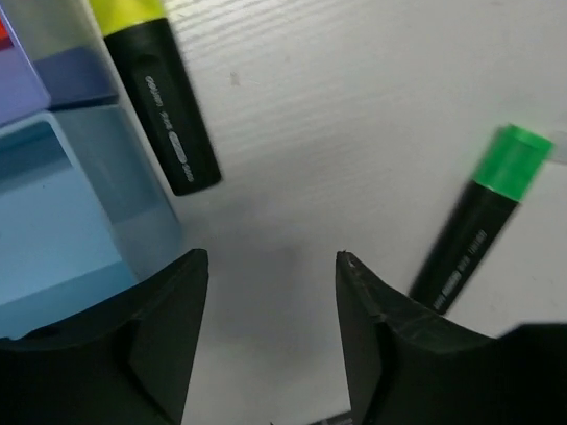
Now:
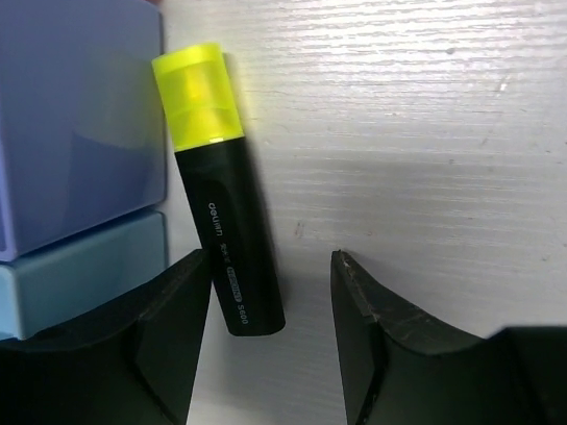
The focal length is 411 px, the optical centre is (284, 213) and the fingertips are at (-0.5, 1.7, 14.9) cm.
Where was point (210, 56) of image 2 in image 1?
out of view
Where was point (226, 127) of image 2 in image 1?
[147, 9]
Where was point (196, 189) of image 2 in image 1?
[133, 65]
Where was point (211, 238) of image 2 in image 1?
[152, 108]
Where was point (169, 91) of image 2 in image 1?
out of view
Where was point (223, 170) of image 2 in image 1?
[153, 46]
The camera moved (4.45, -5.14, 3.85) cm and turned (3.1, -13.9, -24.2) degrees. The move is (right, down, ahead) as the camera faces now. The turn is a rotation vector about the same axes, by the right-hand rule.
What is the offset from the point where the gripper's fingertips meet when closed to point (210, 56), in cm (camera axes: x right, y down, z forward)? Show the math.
In image 1: out of view, so can't triangulate
Estimated depth ≈ 13.2 cm
Right of the camera = (x - centre x) × depth / focal length = (210 - 284) × 13.2 / 411 = -2.4 cm
Down from the camera = (y - centre y) × depth / focal length = (56 - 213) × 13.2 / 411 = -5.0 cm
From the fingertips = (right, down, depth) - fingertips = (-2.4, -5.0, 13.2) - (-0.5, 1.7, 14.9) = (-1.9, -6.7, -1.7) cm
Between the fingers? no
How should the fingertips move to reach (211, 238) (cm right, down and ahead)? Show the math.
In image 1: (152, 108)
Lens distortion: small
With the camera's turn undone = (152, 108) rotated by (-3.1, 13.9, 24.2) degrees = (301, 112)
Shift in y = 112 - 238 = -126 px
Pixels from centre = 112 - 213 = -101 px
Depth = (focal length × move down - pixels from centre × move ahead) / shift = (411 × (-5.14) - (-101) × 3.85) / (-126) = (-2112.54 - (-388.85)) / (-126) = -1723.69 / (-126) = 13.7 cm
Right of the camera = (x - centre x) × depth / focal length = (211 - 284) × 13.7 / 411 = -2.4 cm
Down from the camera = (y - centre y) × depth / focal length = (238 - 213) × 13.7 / 411 = 0.8 cm
From the fingertips = (right, down, depth) - fingertips = (-2.4, 0.8, 13.7) - (-0.5, 1.7, 14.9) = (-1.9, -0.9, -1.2) cm
Between the fingers? maybe
